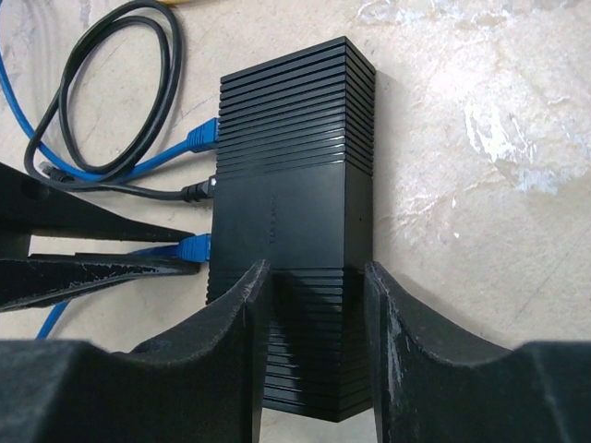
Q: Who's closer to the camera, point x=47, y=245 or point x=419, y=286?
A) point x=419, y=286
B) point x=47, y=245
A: A
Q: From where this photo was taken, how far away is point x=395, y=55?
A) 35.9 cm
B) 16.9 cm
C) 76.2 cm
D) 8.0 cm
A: B
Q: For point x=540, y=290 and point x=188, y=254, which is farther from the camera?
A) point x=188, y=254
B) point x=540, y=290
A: A
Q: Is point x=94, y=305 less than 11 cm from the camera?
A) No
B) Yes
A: A
